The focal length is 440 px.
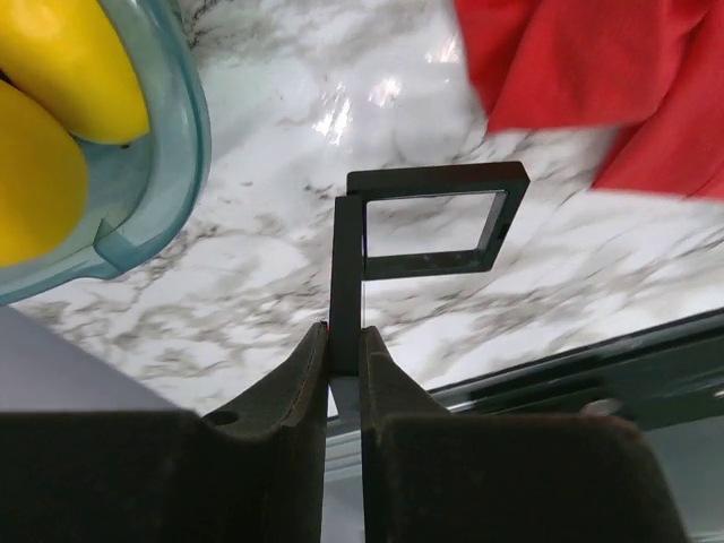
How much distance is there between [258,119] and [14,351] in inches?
10.70

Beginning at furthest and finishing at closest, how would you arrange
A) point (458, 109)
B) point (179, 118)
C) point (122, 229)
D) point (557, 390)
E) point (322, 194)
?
point (557, 390) > point (322, 194) > point (458, 109) > point (122, 229) > point (179, 118)

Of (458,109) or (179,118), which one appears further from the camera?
(458,109)

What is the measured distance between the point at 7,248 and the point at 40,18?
2.86 inches

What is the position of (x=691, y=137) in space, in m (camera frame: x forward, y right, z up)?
(0.176, 0.131, 0.056)

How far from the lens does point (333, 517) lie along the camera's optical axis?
62.8 cm

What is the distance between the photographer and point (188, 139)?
131 millimetres

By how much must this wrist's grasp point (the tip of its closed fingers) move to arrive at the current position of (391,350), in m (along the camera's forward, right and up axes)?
(0.196, 0.027, -0.038)

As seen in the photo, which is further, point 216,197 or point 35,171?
point 216,197

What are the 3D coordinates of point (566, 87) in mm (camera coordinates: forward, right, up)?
(169, 77, 73)

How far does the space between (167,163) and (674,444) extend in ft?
1.737

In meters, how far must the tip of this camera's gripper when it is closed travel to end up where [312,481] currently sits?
0.060

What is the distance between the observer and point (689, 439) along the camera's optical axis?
43.8 centimetres

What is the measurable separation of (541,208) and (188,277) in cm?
22.3

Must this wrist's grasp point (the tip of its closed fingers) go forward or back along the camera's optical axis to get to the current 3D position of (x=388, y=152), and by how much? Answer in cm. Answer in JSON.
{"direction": "forward", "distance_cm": 7.5}

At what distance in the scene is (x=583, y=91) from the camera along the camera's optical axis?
16.7 cm

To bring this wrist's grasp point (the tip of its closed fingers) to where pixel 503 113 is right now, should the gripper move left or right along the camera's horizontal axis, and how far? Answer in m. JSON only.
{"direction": "right", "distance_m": 0.064}

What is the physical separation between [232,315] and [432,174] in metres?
0.197

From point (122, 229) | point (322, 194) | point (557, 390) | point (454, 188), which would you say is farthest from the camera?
point (557, 390)

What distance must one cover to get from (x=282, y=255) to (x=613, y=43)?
0.648ft

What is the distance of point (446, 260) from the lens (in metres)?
0.232

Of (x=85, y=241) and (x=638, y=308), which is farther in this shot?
(x=638, y=308)

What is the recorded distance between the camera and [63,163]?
0.504 ft

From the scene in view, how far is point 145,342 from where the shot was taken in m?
0.343

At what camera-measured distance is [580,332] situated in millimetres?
326

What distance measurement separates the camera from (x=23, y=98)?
14.3cm

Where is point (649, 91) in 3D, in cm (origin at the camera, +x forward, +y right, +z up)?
(15.7, 10.2, 6.7)
